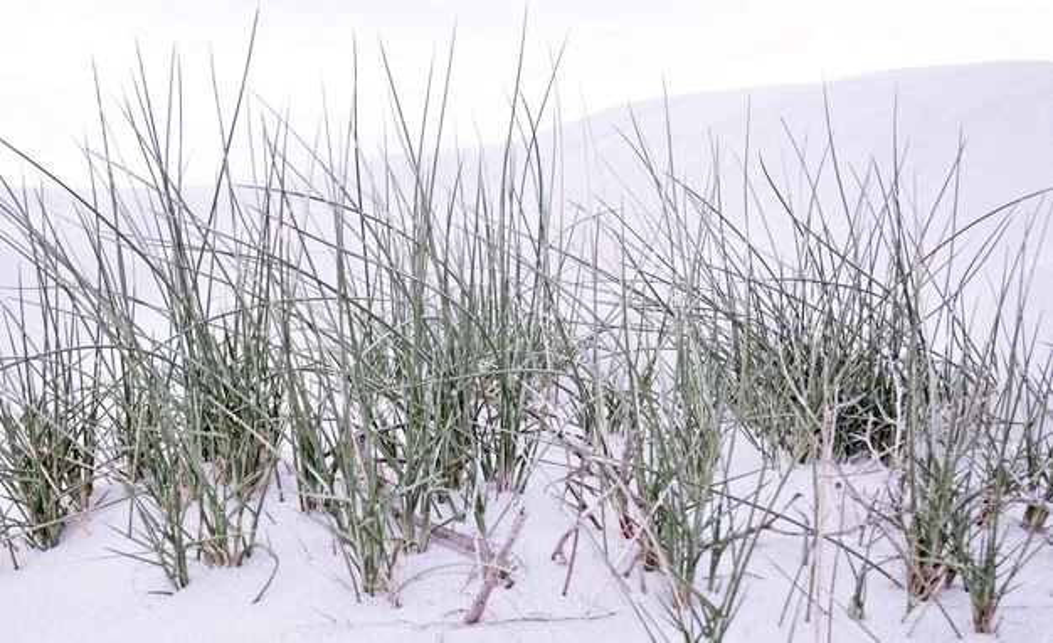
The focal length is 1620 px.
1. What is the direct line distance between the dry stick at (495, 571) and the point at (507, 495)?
~31 cm
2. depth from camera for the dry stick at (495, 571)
~194 cm
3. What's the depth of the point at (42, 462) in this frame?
~234 cm
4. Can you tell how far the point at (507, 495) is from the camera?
~224 cm
